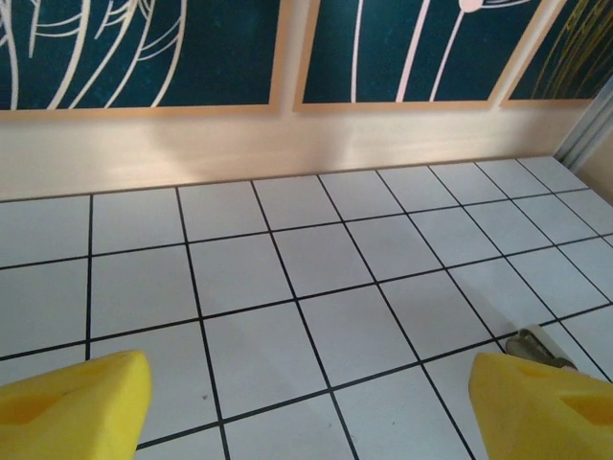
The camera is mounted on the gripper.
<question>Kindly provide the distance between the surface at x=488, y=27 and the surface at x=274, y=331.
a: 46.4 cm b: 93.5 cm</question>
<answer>a</answer>
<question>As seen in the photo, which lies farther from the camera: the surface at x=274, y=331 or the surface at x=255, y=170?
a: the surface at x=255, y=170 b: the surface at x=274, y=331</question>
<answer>a</answer>
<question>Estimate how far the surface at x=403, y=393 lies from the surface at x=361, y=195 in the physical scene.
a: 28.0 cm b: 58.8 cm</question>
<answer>a</answer>
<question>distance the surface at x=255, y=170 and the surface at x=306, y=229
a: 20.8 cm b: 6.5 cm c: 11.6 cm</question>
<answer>c</answer>
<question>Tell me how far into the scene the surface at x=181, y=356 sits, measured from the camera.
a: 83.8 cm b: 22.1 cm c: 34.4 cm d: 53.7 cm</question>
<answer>c</answer>
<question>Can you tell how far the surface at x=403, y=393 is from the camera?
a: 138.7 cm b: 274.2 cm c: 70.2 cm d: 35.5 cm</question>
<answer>d</answer>
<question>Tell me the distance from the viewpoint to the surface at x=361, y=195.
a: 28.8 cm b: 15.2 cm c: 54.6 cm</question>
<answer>c</answer>
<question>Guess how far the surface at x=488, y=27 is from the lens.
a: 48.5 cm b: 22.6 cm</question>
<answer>a</answer>
